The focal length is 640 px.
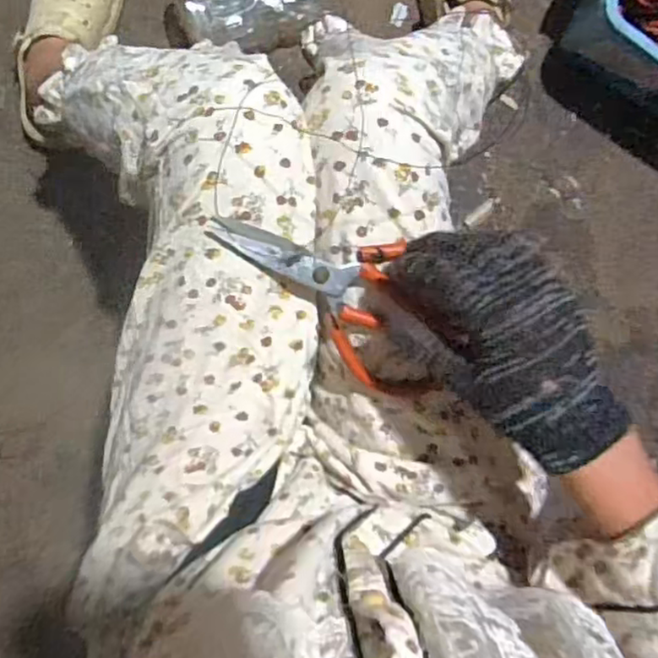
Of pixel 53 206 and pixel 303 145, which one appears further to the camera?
pixel 53 206

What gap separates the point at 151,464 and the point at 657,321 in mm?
743

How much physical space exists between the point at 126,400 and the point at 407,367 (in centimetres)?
21.8

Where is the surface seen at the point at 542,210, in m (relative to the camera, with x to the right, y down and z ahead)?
(0.285, -0.163, 0.875)

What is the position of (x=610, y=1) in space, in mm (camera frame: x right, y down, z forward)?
(314, -369, 705)

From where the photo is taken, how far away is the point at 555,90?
85.2cm

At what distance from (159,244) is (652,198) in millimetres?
708

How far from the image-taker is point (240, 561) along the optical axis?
42.0 cm

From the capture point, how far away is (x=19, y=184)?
80.9 centimetres

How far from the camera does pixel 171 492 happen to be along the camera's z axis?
0.48 m

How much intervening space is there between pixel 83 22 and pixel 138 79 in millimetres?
327

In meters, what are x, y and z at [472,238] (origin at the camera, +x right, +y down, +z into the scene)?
(0.087, -0.057, 0.399)

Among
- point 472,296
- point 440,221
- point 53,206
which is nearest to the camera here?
point 472,296

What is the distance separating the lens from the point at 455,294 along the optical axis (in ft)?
1.23

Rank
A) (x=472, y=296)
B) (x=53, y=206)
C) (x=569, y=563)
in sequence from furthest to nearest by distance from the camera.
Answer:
(x=53, y=206) > (x=569, y=563) > (x=472, y=296)

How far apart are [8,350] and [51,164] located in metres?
0.26

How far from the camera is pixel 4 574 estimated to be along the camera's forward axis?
86.0 cm

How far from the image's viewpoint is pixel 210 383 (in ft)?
1.50

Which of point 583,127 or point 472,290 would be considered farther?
point 583,127

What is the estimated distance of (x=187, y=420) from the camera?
46.0cm

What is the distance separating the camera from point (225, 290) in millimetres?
447

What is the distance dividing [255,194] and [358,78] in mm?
111

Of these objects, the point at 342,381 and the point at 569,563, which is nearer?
the point at 569,563
